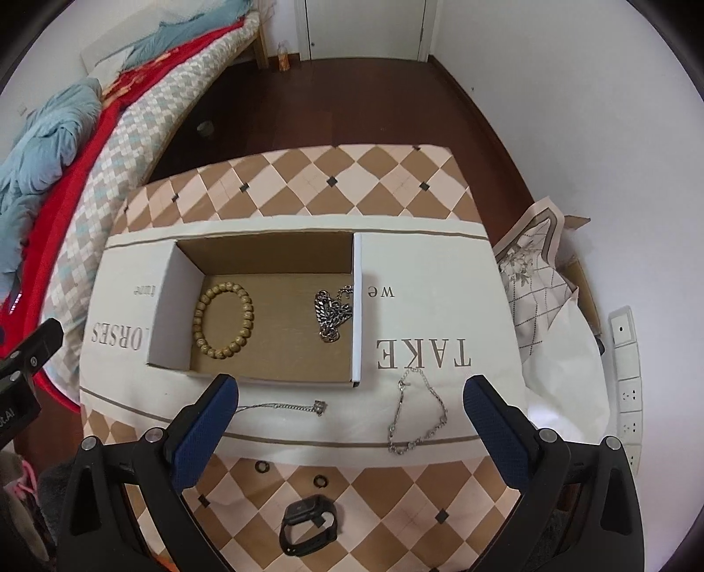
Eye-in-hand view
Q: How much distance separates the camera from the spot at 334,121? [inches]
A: 41
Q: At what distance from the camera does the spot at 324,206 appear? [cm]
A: 31
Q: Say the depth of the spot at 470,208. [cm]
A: 31
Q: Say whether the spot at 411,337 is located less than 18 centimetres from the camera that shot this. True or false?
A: false
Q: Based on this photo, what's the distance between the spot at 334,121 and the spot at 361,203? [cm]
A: 100
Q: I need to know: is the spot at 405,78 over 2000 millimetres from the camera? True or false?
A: false
